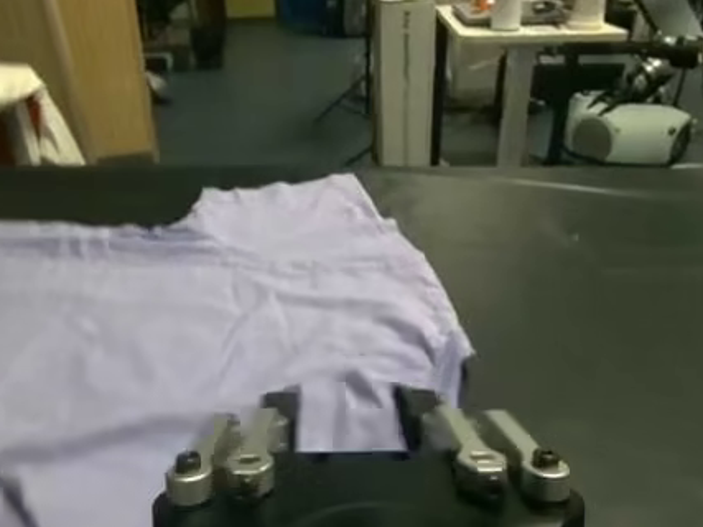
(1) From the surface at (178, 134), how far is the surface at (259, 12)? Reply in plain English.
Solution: The actual distance between the surface at (178, 134) and the surface at (259, 12) is close to 5001 millimetres.
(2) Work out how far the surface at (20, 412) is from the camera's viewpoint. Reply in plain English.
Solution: The range from the camera to the surface at (20, 412) is 283 millimetres.
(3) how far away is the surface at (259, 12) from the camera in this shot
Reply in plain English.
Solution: As far as I can tell, the surface at (259, 12) is 7424 millimetres from the camera.
